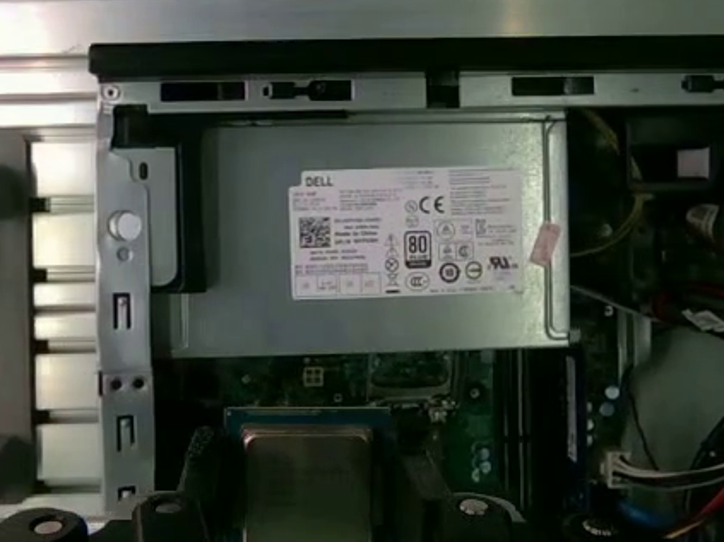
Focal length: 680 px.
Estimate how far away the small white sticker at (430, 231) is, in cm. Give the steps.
Physical size ≈ 7.7 cm
Edge pixels: (292, 235), (521, 230)
Size in the image = √((521 − 292)² + (235 − 230)²) = 229 px
Depth = focal length × physical size ÷ size in the image = 680 × 7.7 ÷ 229 = 22.9 cm
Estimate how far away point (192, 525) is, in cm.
10.3
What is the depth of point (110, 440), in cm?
20.9
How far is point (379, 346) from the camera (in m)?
0.226
